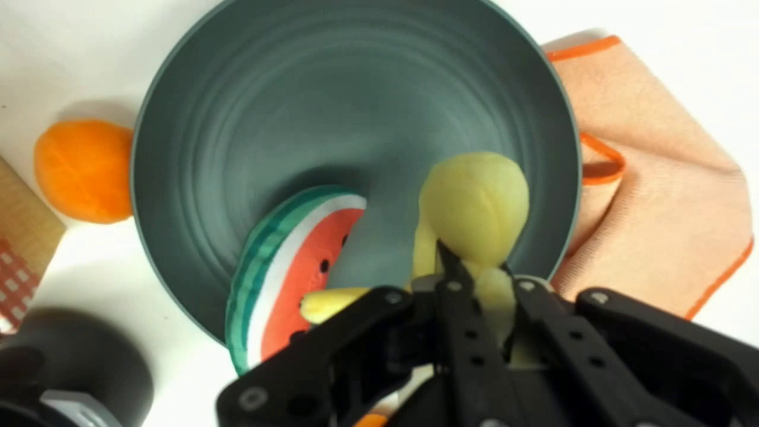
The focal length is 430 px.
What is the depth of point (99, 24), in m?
0.231
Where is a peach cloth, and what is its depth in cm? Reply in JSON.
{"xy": [670, 189], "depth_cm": 25.1}
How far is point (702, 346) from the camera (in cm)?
9.9
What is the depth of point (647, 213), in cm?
25.3
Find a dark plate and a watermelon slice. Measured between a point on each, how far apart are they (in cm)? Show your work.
Dark plate: at (356, 101), depth: about 25.1 cm
Watermelon slice: at (291, 273), depth: about 20.0 cm
Difference across the image: about 9.6 cm
Depth difference = 25.1 - 20.0 = 5.1 cm
Straight-line distance = sqrt(difference across the image^2 + depth difference^2) = sqrt(9.6^2 + 5.1^2) = 10.9 cm
